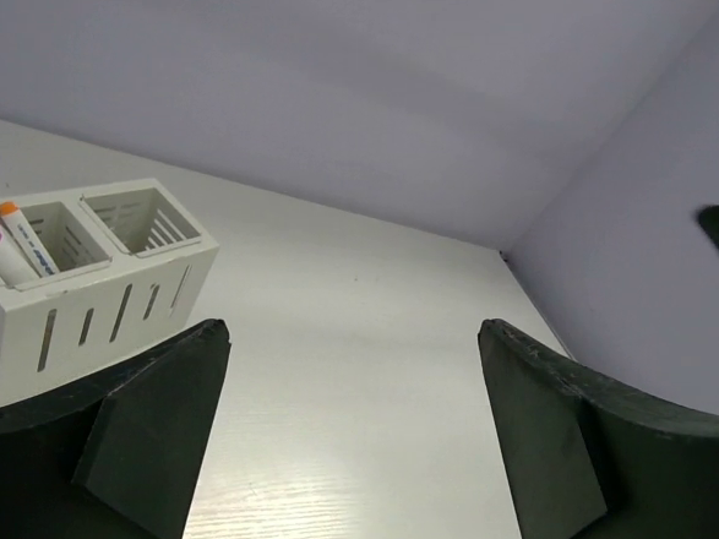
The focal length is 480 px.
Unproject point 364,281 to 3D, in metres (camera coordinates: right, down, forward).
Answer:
(0.008, 0.018, 0.762)

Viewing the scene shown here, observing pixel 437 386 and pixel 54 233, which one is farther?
pixel 437 386

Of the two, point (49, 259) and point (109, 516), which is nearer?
point (109, 516)

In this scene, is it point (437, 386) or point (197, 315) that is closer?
point (197, 315)

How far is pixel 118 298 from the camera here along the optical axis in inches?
15.66

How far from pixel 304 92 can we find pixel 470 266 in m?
0.480

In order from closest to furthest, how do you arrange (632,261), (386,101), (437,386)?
(437,386) → (386,101) → (632,261)

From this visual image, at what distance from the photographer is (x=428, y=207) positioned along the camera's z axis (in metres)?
0.993

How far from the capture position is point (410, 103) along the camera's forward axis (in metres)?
0.812

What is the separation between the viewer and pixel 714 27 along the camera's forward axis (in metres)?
0.833

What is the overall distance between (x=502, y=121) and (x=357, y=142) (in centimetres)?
28.4

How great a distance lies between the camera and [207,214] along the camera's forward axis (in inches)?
27.42

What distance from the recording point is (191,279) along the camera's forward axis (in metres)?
0.471

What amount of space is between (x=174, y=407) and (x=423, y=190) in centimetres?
88.4

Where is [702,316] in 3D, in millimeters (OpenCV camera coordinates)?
(581, 80, 788)

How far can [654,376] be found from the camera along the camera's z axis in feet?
2.746

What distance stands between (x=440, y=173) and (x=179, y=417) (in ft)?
2.883

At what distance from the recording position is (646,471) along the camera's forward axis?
0.059 m

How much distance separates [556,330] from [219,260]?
28.80 inches

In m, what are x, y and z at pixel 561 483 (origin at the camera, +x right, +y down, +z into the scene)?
(0.037, 0.039, 0.086)

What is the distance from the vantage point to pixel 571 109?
916 mm

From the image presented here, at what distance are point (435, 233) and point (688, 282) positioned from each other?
18.93 inches

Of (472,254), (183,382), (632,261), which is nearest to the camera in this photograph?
(183,382)
